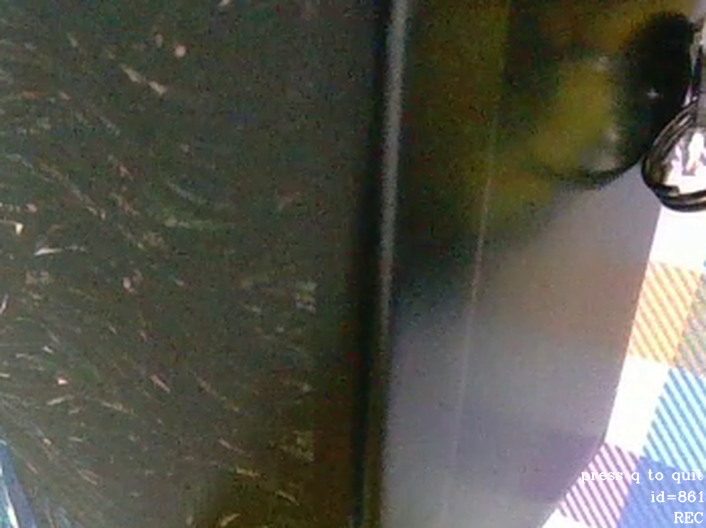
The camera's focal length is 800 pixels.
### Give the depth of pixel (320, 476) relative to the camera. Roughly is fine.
7 centimeters

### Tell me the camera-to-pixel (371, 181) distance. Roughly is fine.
6 centimeters

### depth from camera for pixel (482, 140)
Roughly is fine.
7 centimeters

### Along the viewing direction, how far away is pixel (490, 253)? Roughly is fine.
8 centimeters

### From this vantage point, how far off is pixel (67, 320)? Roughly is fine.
8 centimeters

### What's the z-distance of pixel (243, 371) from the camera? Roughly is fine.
7 centimeters

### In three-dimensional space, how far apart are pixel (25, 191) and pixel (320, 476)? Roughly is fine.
4 centimeters

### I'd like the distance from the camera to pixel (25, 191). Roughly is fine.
8 centimeters

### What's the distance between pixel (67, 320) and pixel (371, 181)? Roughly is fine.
4 centimeters

